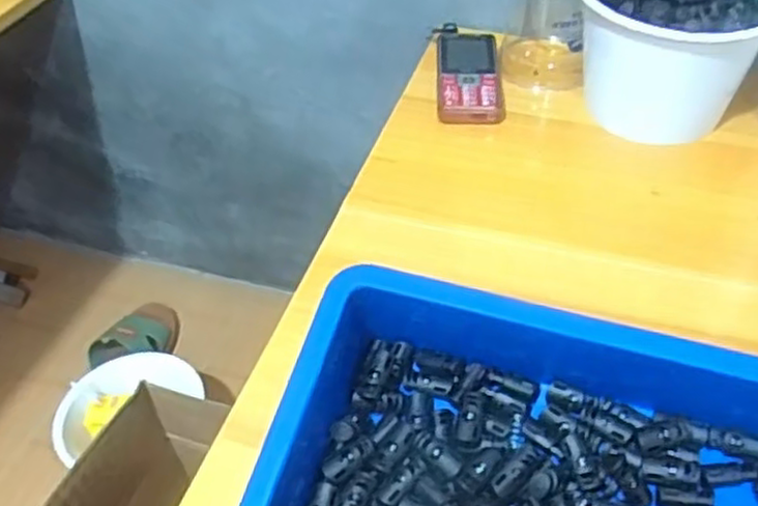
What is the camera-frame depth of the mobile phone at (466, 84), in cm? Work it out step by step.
Edges: (470, 33), (470, 124)
Real span parallel to the image plane ≈ 8.3 cm
Span in pixels = 124 - 33 = 91 px
Focal length ≈ 730 px
Distance from the camera = focal length * real span / span in pixels = 730 * 8.3 / 91 = 66.6 cm
